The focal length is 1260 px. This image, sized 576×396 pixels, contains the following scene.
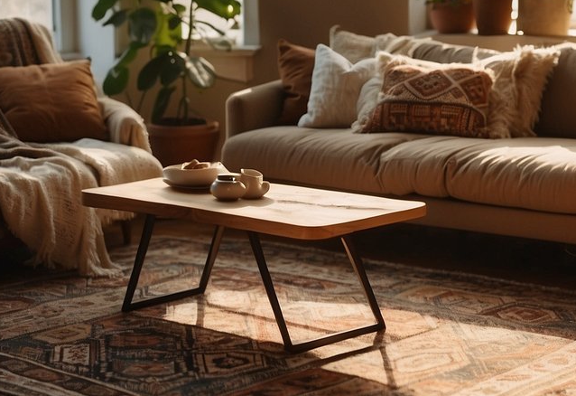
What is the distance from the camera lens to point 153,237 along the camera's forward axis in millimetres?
5650

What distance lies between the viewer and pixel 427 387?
3.59 meters

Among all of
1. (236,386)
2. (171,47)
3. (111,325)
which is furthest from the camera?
(171,47)

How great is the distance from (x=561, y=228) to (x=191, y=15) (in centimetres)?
254

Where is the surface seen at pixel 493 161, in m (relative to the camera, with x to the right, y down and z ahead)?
(0.78, -0.14, 4.76)

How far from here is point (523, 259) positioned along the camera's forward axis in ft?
16.8

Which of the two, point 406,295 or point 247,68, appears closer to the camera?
point 406,295

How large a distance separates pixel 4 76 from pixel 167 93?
104cm

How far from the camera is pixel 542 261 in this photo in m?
5.09

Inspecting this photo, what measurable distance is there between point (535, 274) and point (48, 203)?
1898 millimetres

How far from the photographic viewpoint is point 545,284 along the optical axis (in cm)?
470

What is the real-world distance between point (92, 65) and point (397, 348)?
3.65m

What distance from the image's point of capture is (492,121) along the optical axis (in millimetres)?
5182

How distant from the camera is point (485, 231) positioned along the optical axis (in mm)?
4814

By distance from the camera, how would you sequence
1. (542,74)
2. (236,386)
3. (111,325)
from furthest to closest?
(542,74), (111,325), (236,386)

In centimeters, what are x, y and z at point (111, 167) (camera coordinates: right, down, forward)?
(-71, -12, 513)

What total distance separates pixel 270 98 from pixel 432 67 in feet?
2.78

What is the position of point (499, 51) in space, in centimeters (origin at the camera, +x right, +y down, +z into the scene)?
(104, -72, 610)

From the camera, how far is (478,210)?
189 inches

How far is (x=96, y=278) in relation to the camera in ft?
16.3

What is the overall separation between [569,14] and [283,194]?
2.31 metres

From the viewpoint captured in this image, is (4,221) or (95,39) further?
(95,39)

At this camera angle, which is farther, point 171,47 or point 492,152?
point 171,47
